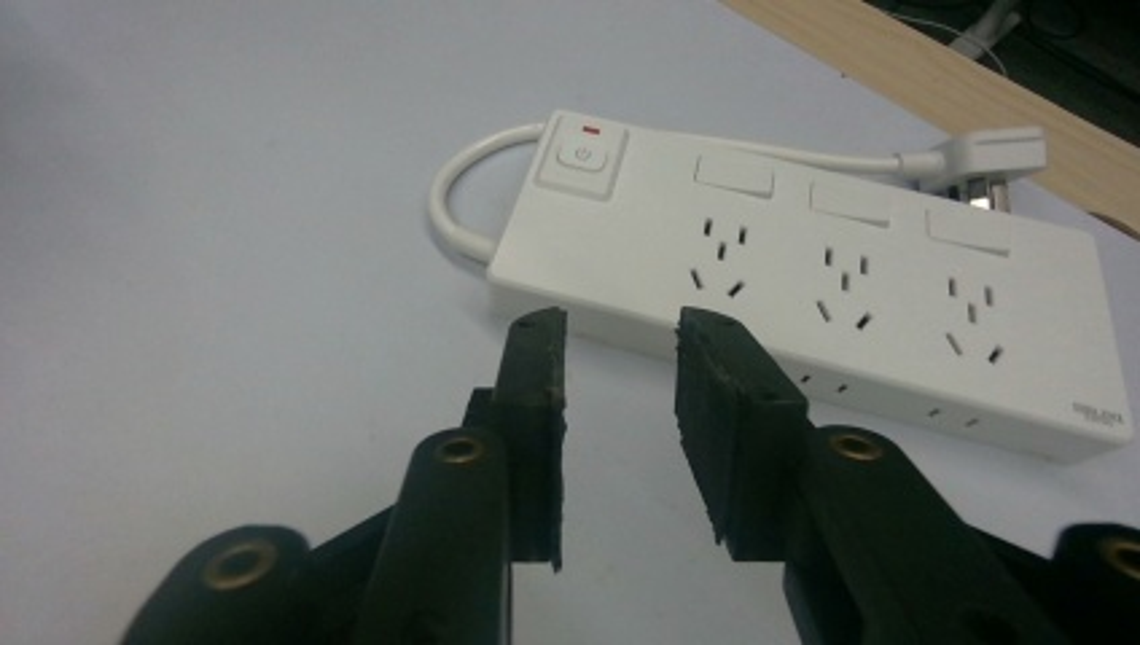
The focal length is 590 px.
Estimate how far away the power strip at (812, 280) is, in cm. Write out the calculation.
Real span ≈ 21.2 cm
Edge pixels: (518, 206), (1118, 358)
Span in pixels = √((1118 − 518)² + (358 − 206)²) = 619 px
Distance from the camera = focal length × real span ÷ span in pixels = 590 × 21.2 ÷ 619 = 20.2 cm
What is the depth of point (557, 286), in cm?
19.9
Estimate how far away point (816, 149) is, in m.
0.269
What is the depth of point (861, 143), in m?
0.272
